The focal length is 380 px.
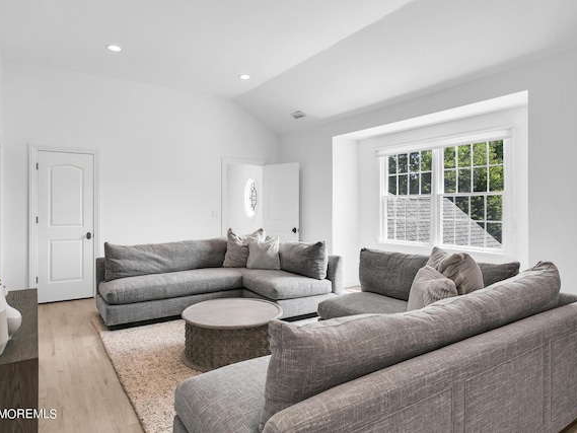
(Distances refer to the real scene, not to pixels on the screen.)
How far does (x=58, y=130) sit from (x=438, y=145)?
477cm

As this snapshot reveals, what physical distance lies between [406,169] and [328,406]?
4.57 m

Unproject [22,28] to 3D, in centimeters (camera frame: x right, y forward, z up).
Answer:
(-262, 371, 185)

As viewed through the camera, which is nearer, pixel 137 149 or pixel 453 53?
pixel 453 53

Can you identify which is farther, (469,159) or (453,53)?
(469,159)

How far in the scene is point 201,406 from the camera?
1404 millimetres

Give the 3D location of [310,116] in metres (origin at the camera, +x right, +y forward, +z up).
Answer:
(0.33, 5.65, 1.48)

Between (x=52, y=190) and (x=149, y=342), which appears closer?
(x=149, y=342)

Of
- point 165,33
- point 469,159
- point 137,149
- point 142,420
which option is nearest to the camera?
point 142,420

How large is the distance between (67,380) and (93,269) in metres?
2.73

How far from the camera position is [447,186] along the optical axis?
15.6 ft

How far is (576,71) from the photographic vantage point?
3.14 metres

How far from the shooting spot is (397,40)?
11.9 feet

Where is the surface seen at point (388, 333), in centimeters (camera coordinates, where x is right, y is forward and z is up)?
(33, 128, -39)

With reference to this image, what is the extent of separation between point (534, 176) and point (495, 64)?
3.58 feet

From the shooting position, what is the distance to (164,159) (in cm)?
557

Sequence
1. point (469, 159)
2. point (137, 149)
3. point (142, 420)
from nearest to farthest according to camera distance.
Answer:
point (142, 420) < point (469, 159) < point (137, 149)

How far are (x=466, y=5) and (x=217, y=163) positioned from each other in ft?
13.2

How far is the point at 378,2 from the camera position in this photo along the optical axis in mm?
3168

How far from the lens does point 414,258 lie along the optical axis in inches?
120

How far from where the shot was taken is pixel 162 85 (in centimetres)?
547

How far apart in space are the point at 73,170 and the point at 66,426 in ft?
12.1

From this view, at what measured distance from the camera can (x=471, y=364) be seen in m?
1.35
